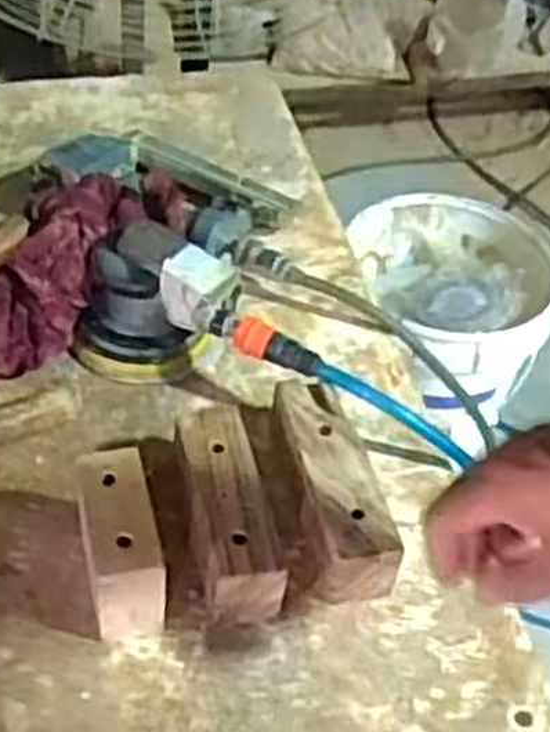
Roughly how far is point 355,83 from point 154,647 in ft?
5.411

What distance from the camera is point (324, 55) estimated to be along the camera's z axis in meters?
2.022

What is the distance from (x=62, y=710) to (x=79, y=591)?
86mm

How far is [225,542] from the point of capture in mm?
619

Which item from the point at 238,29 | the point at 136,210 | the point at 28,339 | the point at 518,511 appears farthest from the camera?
the point at 238,29

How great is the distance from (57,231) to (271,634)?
32.0 centimetres

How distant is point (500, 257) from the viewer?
156.9 centimetres

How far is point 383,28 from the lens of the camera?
2.017 metres

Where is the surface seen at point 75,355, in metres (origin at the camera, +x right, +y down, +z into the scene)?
(-0.151, -0.008, 0.785)

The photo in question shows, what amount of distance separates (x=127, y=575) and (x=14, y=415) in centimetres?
18.3

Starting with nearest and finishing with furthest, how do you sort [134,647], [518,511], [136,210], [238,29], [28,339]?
[518,511] < [134,647] < [28,339] < [136,210] < [238,29]

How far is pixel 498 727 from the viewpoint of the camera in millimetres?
614

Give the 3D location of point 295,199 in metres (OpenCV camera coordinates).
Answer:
(0.016, -0.143, 0.924)

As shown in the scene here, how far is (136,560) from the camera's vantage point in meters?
0.585

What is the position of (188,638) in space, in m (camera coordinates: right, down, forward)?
(-0.053, 0.169, 0.635)

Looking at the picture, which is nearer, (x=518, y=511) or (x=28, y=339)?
(x=518, y=511)

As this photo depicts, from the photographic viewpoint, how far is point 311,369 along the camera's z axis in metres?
0.726

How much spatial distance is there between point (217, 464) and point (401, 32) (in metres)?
1.561

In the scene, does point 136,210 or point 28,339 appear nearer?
point 28,339

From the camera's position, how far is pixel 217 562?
610 millimetres

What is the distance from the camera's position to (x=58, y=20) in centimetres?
176.8

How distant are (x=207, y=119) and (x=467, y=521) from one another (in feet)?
1.928

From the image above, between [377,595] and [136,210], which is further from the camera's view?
[136,210]
